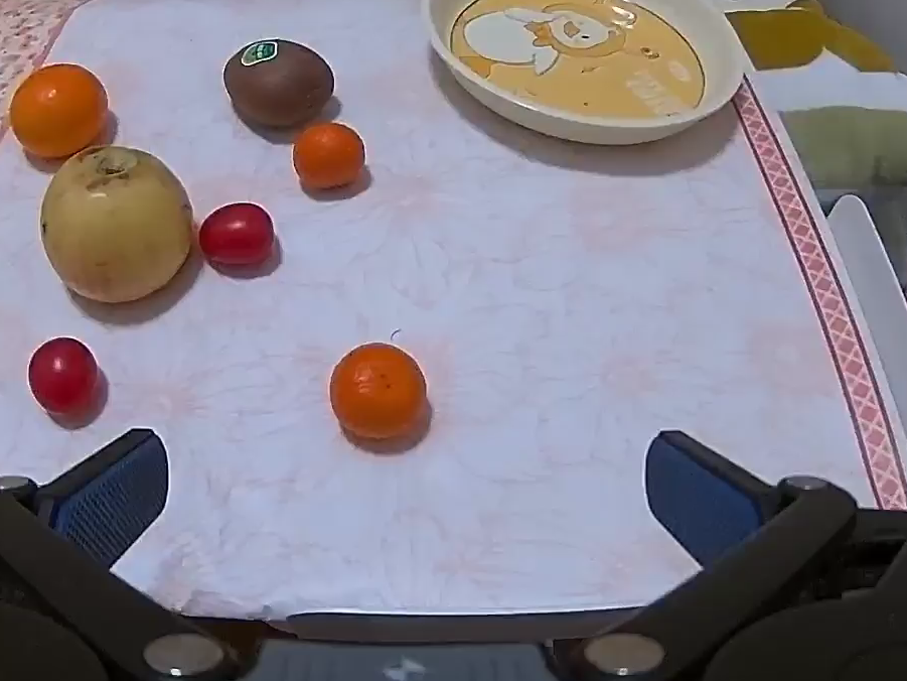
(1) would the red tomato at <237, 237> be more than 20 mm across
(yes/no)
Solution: Yes
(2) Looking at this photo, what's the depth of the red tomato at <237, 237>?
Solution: ~334 mm
